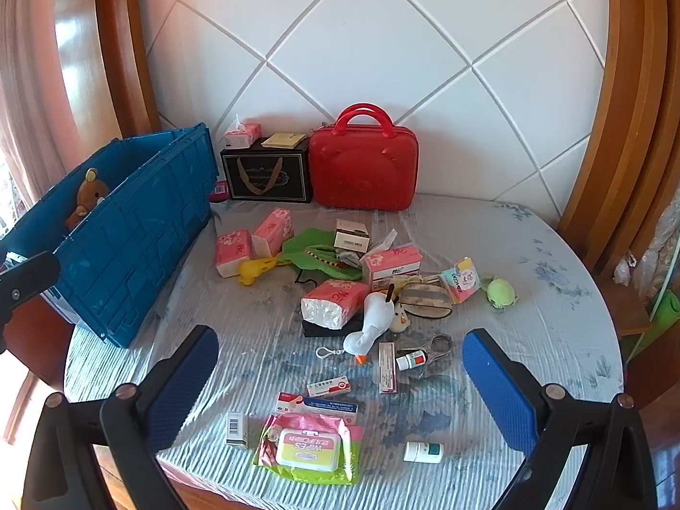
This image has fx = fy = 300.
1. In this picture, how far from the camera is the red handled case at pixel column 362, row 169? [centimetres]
76.1 centimetres
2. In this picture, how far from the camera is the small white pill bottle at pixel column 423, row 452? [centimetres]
35.3 centimetres
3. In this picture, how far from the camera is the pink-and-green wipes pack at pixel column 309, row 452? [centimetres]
36.2 centimetres
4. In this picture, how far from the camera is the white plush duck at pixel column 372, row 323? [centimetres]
50.5 centimetres
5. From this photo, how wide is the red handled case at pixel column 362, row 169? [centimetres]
30.1 centimetres
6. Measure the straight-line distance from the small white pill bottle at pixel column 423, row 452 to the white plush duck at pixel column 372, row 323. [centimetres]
24.5 centimetres
